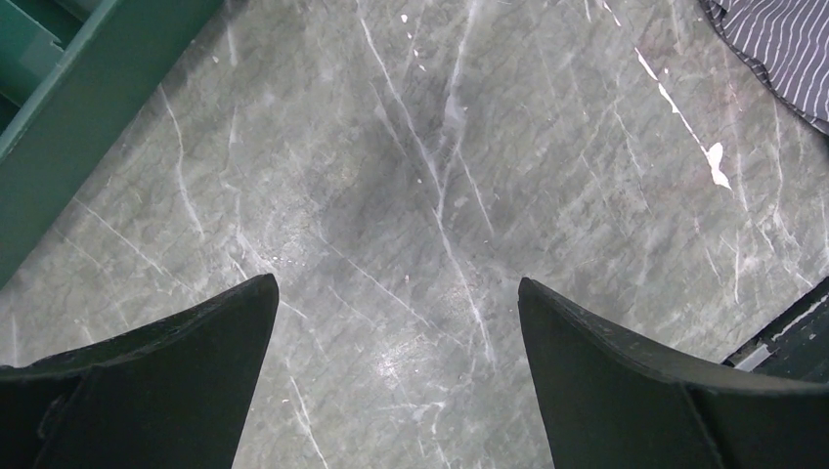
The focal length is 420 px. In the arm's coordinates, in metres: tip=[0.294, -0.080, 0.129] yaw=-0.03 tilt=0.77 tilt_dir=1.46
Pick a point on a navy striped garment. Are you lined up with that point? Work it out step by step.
Navy striped garment: pixel (772, 29)
Where the gripper would land if it went straight down: (389, 242)
Gap right in the image ≈ 0.243 m
Gap up in the image ≈ 0.138 m
Image right, in the arm's axes = (cos(yaw), sin(yaw)) = (cos(-0.03), sin(-0.03)) = (1.000, -0.030)
Image up, in the arm's axes = (-sin(yaw), cos(yaw)) = (0.030, 1.000)
Move = gap right * image right + gap up * image up = 0.243 * (1.000, -0.030) + 0.138 * (0.030, 1.000) = (0.247, 0.131) m
Target = tip + move = (0.294, -0.080) + (0.247, 0.131) = (0.541, 0.051) m
Length of the move = sqrt(0.247^2 + 0.131^2) = 0.280 m
Lined up (within 0.02 m)? 0.280 >= 0.02, so no
